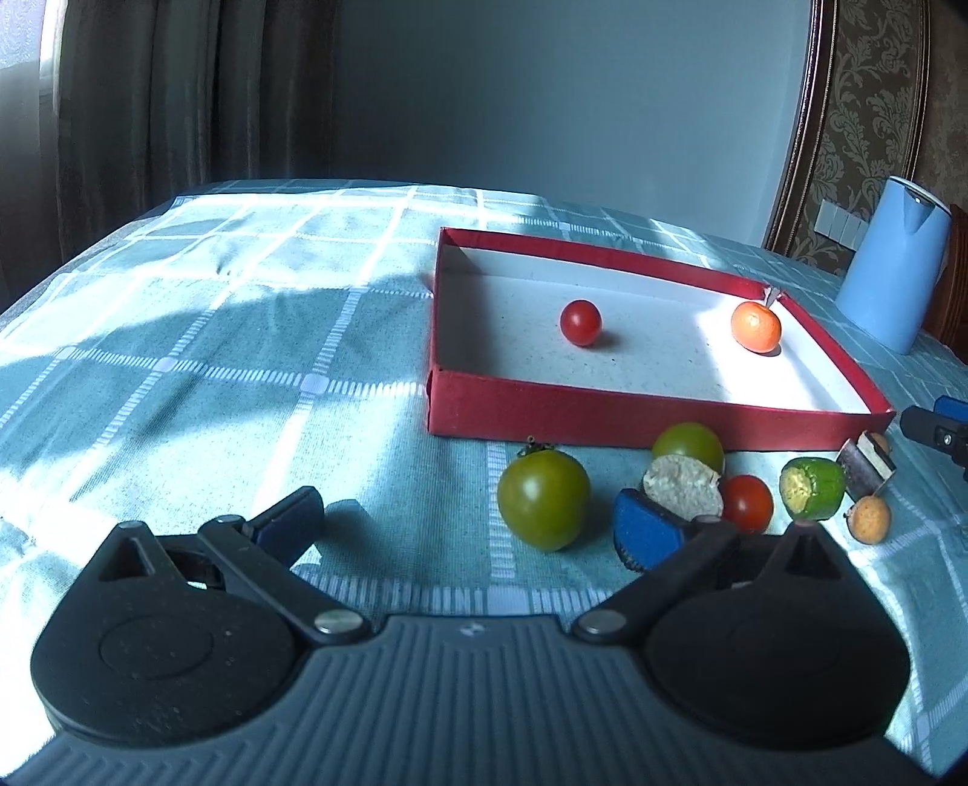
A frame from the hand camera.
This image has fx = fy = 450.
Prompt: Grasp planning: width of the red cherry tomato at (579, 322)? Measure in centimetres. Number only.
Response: 2.7

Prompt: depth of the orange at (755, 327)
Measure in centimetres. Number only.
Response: 29.8

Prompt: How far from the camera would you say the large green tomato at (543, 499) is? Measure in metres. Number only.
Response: 0.143

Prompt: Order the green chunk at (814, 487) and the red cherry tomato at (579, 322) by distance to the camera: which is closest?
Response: green chunk

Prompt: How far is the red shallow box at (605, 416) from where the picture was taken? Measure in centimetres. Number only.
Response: 18.9

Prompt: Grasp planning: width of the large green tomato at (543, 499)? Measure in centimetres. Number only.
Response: 3.3

